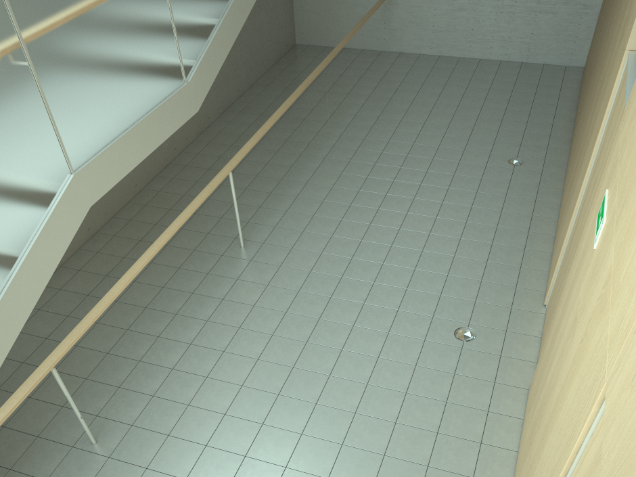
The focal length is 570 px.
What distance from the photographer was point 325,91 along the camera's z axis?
9539 millimetres

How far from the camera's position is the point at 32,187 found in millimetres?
3689

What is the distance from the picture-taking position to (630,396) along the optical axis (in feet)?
4.70

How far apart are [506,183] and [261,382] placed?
402cm

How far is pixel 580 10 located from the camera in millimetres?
9560

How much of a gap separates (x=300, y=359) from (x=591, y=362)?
2.97 metres

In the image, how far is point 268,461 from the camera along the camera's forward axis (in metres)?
3.92

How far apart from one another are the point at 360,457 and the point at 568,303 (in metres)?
1.72

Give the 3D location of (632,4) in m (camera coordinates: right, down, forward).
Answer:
(2.12, -1.50, 4.50)

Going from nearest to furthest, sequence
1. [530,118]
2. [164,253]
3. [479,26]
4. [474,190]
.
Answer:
1. [164,253]
2. [474,190]
3. [530,118]
4. [479,26]

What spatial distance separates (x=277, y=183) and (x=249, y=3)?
188cm

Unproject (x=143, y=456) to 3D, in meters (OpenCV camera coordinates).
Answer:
(-1.30, 1.55, 4.00)

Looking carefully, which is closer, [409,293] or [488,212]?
[409,293]

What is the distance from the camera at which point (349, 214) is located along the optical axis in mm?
6675

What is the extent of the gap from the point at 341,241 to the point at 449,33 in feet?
17.9

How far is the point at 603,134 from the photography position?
4353 mm

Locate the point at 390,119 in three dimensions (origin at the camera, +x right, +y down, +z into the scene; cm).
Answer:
(99, -153, 865)

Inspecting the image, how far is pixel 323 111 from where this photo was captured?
8.95m

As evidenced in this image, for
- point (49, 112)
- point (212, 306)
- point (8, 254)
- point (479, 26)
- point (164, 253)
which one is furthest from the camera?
point (479, 26)

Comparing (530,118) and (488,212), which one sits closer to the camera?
(488,212)

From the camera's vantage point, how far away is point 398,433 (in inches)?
161

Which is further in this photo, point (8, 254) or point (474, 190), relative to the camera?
point (474, 190)

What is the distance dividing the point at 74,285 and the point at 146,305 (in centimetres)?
86
